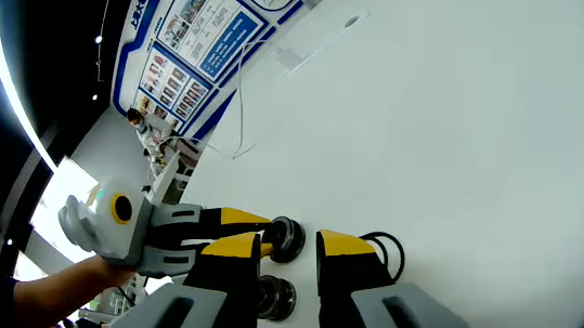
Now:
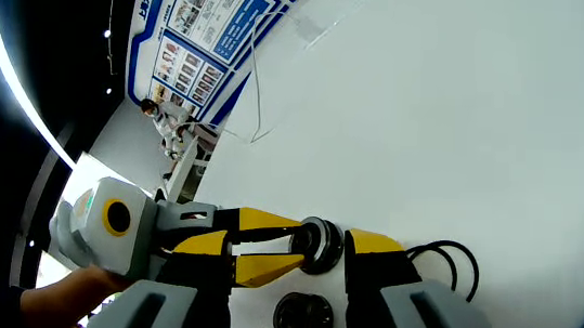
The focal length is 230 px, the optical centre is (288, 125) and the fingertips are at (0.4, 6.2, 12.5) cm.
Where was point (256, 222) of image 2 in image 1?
[234, 219]
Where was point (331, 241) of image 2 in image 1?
[294, 235]
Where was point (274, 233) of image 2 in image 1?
[249, 227]
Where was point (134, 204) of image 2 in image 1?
[135, 199]
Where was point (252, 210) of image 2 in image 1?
[233, 210]
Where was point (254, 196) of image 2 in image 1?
[234, 202]
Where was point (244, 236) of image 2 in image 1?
[224, 229]
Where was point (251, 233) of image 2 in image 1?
[230, 227]
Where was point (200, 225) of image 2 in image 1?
[189, 221]
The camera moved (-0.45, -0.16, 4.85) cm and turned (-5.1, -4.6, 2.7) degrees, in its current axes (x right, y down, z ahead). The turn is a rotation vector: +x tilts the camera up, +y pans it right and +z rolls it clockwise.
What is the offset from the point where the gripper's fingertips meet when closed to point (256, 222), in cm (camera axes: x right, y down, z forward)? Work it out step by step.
Same point in image 1: (234, 219)
Lens distortion: small
Corrected for the turn = (234, 219) rotated by (5.1, 4.6, -2.7) degrees = (258, 197)
Disparity in y = 197 − 222 = -25 px
Pixels from centre = 197 − 125 = 72 px
Depth = (focal length × move down − pixels from centre × move ahead) ÷ disparity = (230 × (-0.16) − 72 × 4.85) ÷ (-25) = (-36.8 − 349.2) ÷ (-25) = -386 ÷ (-25) = 15.4 cm
Right of the camera ≈ -2.3 cm
Down from the camera ≈ 7.0 cm
From the fingertips = (right, down, depth) − fingertips = (-2.3, 7.0, 15.4) − (0.4, 6.2, 12.5) = (-2.7, 0.8, 2.9) cm
Between the fingers? no
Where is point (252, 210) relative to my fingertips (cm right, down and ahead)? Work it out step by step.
Same point in image 1: (233, 210)
Lens distortion: too large to triangulate
Estimated depth ≈ 16.6 cm
Right of the camera ≈ -2.7 cm
Down from the camera ≈ 6.5 cm
From the fingertips = (right, down, depth) − fingertips = (-2.7, 6.5, 16.6) − (0.4, 6.2, 12.5) = (-3.1, 0.3, 4.1) cm
Between the fingers? no
